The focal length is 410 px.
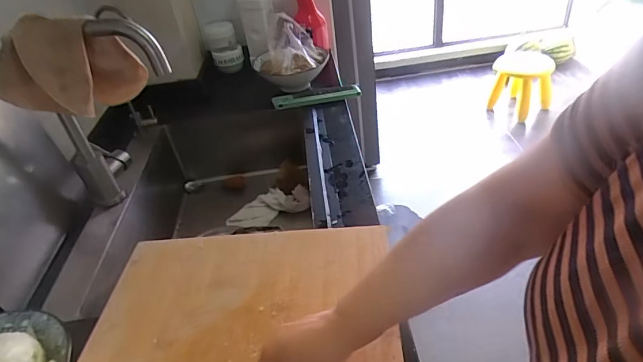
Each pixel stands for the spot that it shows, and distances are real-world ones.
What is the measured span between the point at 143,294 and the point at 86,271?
142 millimetres

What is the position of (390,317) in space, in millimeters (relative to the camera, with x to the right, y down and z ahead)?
(61, 120, 358)

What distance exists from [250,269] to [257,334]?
10.0cm

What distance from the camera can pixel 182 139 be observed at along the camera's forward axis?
3.421 feet

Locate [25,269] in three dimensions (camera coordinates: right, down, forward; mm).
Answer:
(-429, 128, 608)

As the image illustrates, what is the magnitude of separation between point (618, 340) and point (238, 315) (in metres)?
0.446

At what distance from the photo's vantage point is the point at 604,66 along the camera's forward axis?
89.55 inches

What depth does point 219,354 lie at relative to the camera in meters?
0.498

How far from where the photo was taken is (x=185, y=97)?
0.969m

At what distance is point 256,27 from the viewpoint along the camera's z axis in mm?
1068

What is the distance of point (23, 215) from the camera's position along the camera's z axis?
65.3 cm

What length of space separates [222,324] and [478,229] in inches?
14.10

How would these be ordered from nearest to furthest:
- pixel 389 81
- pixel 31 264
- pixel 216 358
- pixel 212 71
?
pixel 216 358 → pixel 31 264 → pixel 212 71 → pixel 389 81

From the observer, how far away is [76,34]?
0.551 metres

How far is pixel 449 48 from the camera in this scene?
2.467m

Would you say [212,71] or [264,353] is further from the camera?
[212,71]

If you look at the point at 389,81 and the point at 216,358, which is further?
the point at 389,81

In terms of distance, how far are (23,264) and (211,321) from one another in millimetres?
304

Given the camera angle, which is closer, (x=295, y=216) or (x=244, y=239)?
(x=244, y=239)

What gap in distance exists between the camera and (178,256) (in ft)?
2.031

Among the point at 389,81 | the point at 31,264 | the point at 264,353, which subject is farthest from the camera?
the point at 389,81

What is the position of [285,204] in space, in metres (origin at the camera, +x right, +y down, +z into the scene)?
(-0.084, 0.055, 0.965)

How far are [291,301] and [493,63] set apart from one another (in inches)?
87.68
